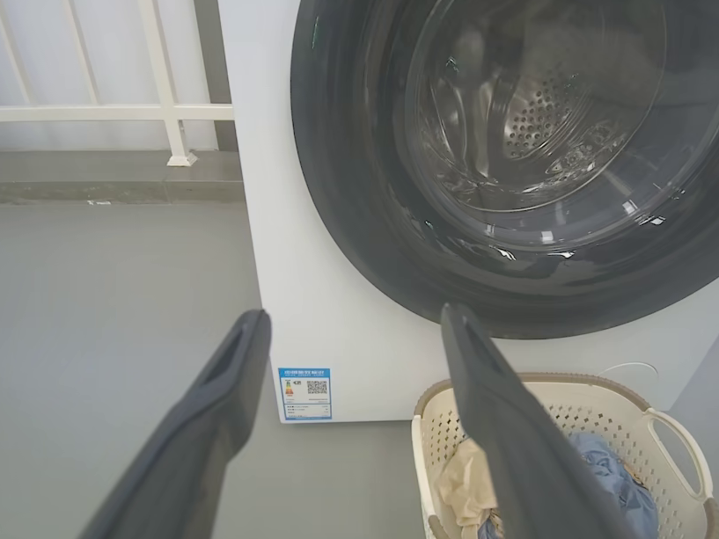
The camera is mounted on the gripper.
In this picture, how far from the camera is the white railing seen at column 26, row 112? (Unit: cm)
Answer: 99.7 centimeters
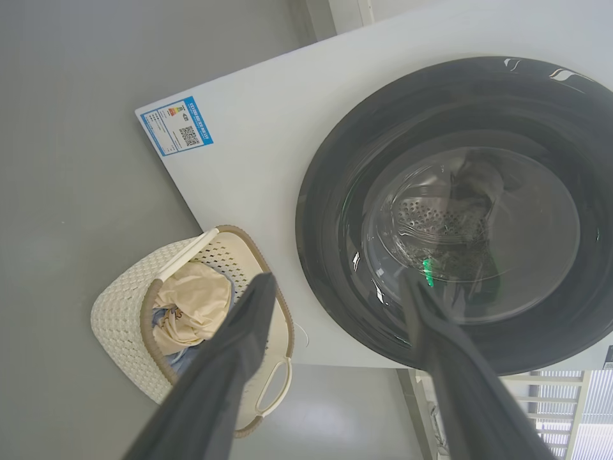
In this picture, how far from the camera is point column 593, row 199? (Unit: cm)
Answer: 32.1 centimeters
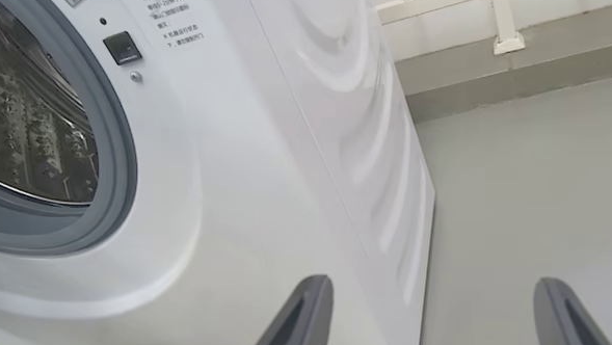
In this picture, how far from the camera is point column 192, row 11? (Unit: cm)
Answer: 36.7 centimeters
